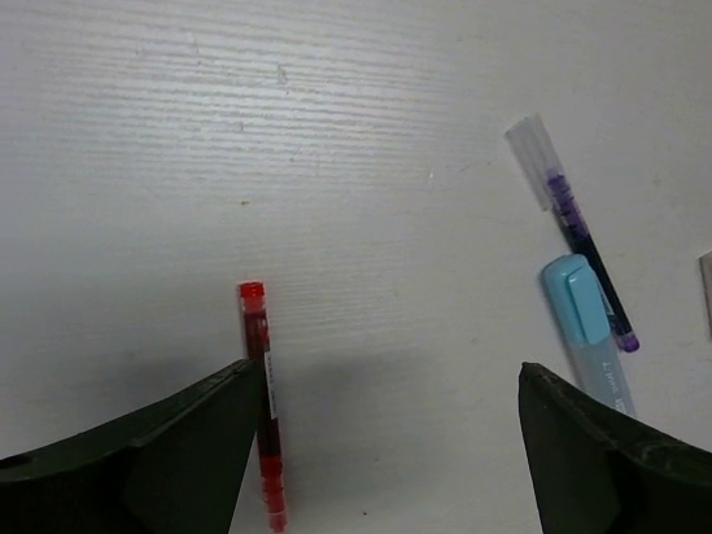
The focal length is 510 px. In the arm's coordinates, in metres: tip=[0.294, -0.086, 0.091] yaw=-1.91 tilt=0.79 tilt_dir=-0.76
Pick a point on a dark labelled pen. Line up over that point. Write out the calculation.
Dark labelled pen: pixel (528, 136)
Going straight down, the gripper lands at: (322, 322)
Error right in the picture ≈ 0.101 m
Error up in the picture ≈ 0.084 m
Picture right, in the arm's axes = (cos(yaw), sin(yaw)) = (cos(-1.91), sin(-1.91)) = (-0.333, -0.943)
Picture up, in the arm's axes = (-sin(yaw), cos(yaw)) = (0.943, -0.333)
Move = error right × picture right + error up × picture up = 0.101 × (-0.333, -0.943) + 0.084 × (0.943, -0.333) = (0.046, -0.123) m
Target = tip + move = (0.294, -0.086) + (0.046, -0.123) = (0.340, -0.209) m
Distance to move = √(0.046² + (-0.123)²) = 0.131 m
Lined up before the move (within 0.02 m)? 0.131 ≥ 0.02, so no
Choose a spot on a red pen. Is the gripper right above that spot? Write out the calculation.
Red pen: pixel (252, 290)
Going straight down, the gripper lands at: (322, 322)
Error right in the picture ≈ -0.029 m
Error up in the picture ≈ 0.016 m
Picture right, in the arm's axes = (cos(yaw), sin(yaw)) = (cos(-1.91), sin(-1.91)) = (-0.333, -0.943)
Picture up, in the arm's axes = (-sin(yaw), cos(yaw)) = (0.943, -0.333)
Move = error right × picture right + error up × picture up = -0.029 × (-0.333, -0.943) + 0.016 × (0.943, -0.333) = (0.025, 0.022) m
Target = tip + move = (0.294, -0.086) + (0.025, 0.022) = (0.319, -0.064) m
Distance to move = √(0.025² + 0.022²) = 0.033 m
Lined up (within 0.02 m)? 0.033 ≥ 0.02, so no
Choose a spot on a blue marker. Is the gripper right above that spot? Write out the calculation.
Blue marker: pixel (568, 279)
Going straight down, the gripper lands at: (322, 322)
Error right in the picture ≈ 0.118 m
Error up in the picture ≈ 0.016 m
Picture right, in the arm's axes = (cos(yaw), sin(yaw)) = (cos(-1.91), sin(-1.91)) = (-0.333, -0.943)
Picture up, in the arm's axes = (-sin(yaw), cos(yaw)) = (0.943, -0.333)
Move = error right × picture right + error up × picture up = 0.118 × (-0.333, -0.943) + 0.016 × (0.943, -0.333) = (-0.024, -0.117) m
Target = tip + move = (0.294, -0.086) + (-0.024, -0.117) = (0.270, -0.203) m
Distance to move = √((-0.024)² + (-0.117)²) = 0.119 m
Lined up (within 0.02 m)? 0.119 ≥ 0.02, so no
